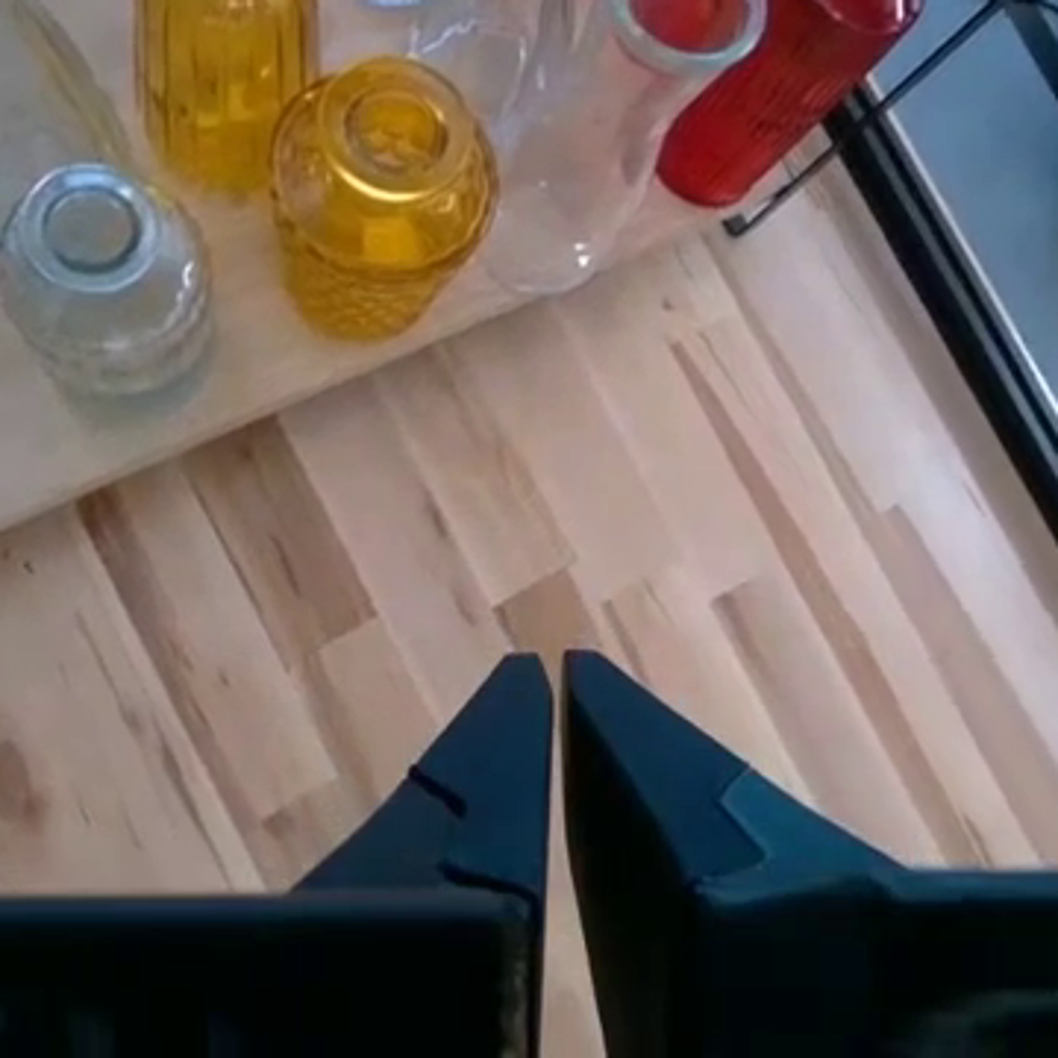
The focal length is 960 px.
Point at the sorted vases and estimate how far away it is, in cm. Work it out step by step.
Position in the image: (380, 157)
Endpoints: (271, 198), (495, 198)
Span in pixels = 495 - 271 = 224 px
Real span ≈ 6.9 cm
Distance = focal length · real span / span in pixels = 960 · 6.9 / 224 = 29.6 cm
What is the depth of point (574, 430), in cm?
43.2
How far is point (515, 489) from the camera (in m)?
0.420
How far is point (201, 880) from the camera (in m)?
0.364
